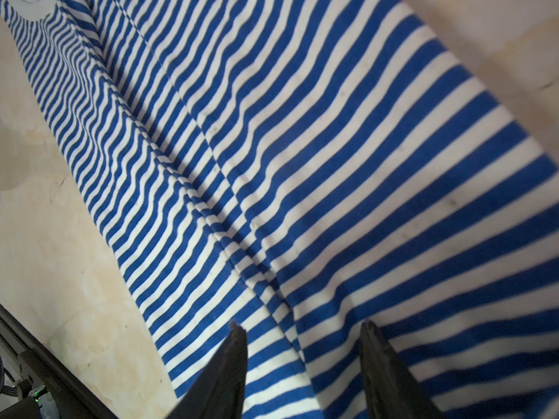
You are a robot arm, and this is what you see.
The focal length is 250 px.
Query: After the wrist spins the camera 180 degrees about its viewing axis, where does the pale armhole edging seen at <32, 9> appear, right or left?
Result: Right.
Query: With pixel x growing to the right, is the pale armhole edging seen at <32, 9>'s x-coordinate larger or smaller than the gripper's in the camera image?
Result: Smaller.
